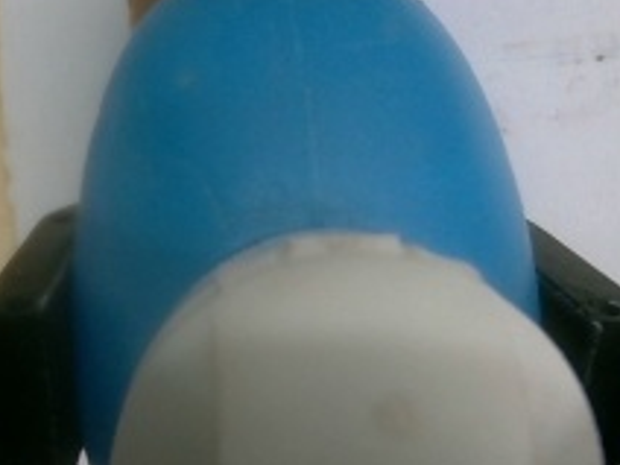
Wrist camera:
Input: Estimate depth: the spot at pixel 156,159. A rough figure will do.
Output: 0.08 meters
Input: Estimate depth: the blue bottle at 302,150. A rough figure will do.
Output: 0.07 meters
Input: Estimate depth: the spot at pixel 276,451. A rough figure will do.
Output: 0.05 meters
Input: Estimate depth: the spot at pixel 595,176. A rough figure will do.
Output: 0.41 meters
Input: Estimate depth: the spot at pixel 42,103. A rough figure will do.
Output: 0.39 meters
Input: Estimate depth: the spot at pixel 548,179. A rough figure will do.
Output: 0.41 meters
